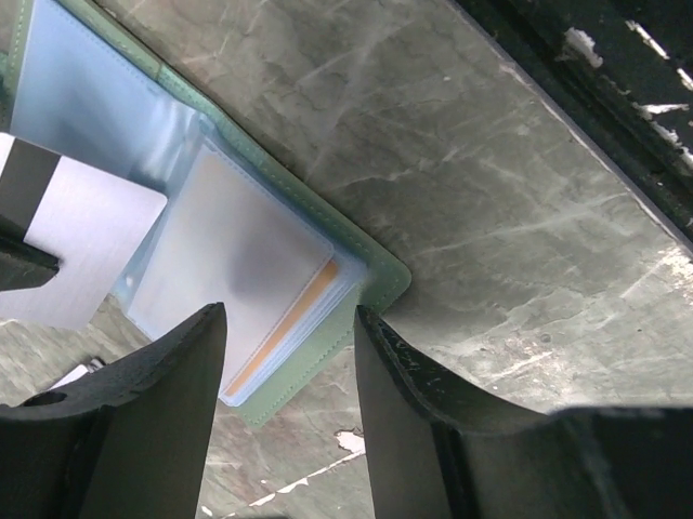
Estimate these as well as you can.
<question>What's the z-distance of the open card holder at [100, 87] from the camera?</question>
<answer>About 15.2 centimetres.</answer>
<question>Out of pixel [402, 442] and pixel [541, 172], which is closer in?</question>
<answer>Pixel [402, 442].</answer>
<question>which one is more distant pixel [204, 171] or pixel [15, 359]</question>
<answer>Pixel [15, 359].</answer>
